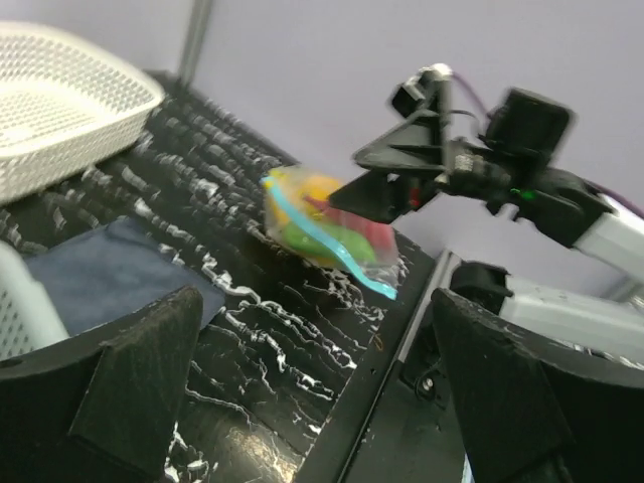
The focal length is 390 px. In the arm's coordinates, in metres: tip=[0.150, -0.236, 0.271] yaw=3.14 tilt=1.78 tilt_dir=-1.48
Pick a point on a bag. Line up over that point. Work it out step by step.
Bag: at (327, 226)
Spot straight below the gripper: below the image
Offset right in the image ≈ 0.078 m
Offset up in the image ≈ 0.305 m
Image right, in the arm's axes = (cos(yaw), sin(yaw)) = (cos(3.14), sin(3.14)) = (-1.000, 0.002)
Image up, in the arm's axes = (-sin(yaw), cos(yaw)) = (-0.002, -1.000)
Move = offset right × image right + offset up × image up = 0.078 × (-1.000, 0.002) + 0.305 × (-0.002, -1.000) = (-0.079, -0.305) m
New position = tip + move = (0.150, -0.236) + (-0.079, -0.305) = (0.071, -0.541) m
Distance to move = √((-0.079)² + (-0.305)²) = 0.315 m
Lined up before moving (within 0.02 m)? 0.315 ≥ 0.02, so no
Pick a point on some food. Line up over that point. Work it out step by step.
Food: at (320, 187)
Spot straight below the gripper: below the image
Offset right in the image ≈ 0.065 m
Offset up in the image ≈ 0.393 m
Image right, in the arm's axes = (cos(yaw), sin(yaw)) = (cos(3.14), sin(3.14)) = (-1.000, 0.002)
Image up, in the arm's axes = (-sin(yaw), cos(yaw)) = (-0.002, -1.000)
Move = offset right × image right + offset up × image up = 0.065 × (-1.000, 0.002) + 0.393 × (-0.002, -1.000) = (-0.066, -0.393) m
New position = tip + move = (0.150, -0.236) + (-0.066, -0.393) = (0.084, -0.629) m
Distance to move = √((-0.066)² + (-0.393)²) = 0.399 m
Lined up before moving (within 0.02 m)? 0.399 ≥ 0.02, so no
